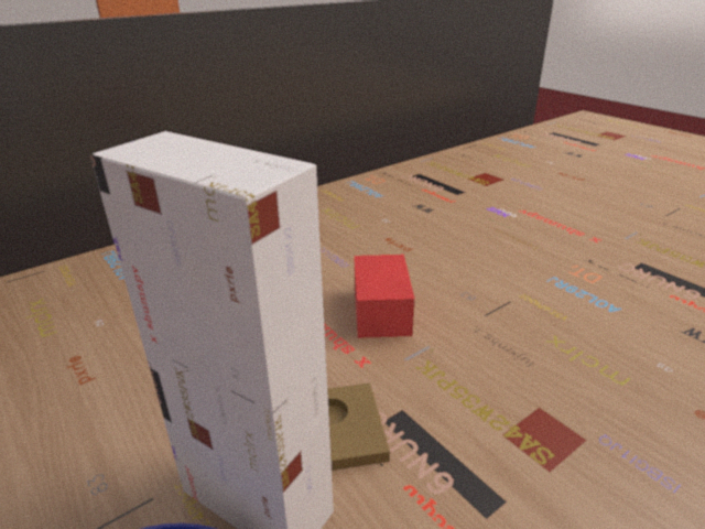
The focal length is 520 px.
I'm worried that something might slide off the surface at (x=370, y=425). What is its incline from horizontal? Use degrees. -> about 0°
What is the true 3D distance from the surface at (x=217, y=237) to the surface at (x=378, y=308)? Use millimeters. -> about 261 millimetres
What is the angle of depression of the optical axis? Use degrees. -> about 31°
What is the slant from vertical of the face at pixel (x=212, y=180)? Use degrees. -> about 90°
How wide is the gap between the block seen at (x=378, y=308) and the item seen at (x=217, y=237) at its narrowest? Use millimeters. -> about 147 millimetres
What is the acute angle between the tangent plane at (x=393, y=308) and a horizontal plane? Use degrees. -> about 90°
